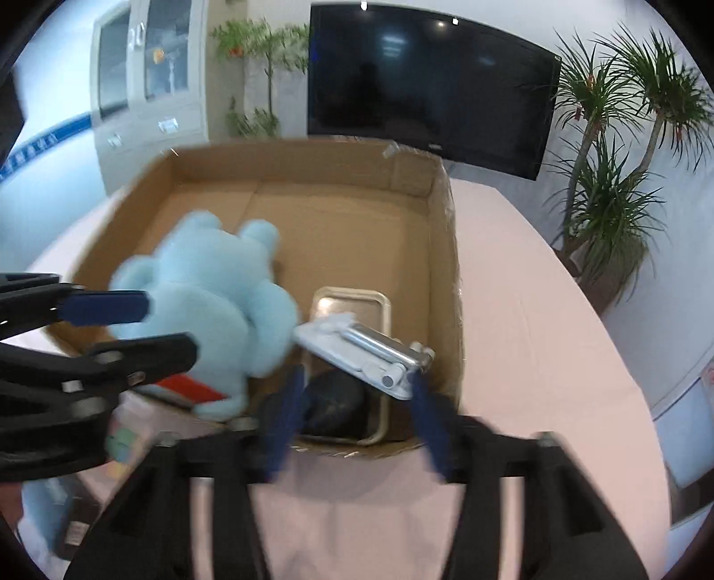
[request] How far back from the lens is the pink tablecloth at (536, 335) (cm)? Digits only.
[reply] 32
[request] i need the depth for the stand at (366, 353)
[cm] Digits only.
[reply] 21
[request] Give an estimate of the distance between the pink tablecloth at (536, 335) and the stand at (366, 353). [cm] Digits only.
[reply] 27
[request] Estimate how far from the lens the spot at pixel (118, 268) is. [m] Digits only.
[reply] 0.26
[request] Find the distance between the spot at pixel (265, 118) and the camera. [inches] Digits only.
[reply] 43
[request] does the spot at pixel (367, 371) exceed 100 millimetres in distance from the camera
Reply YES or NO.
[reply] YES.
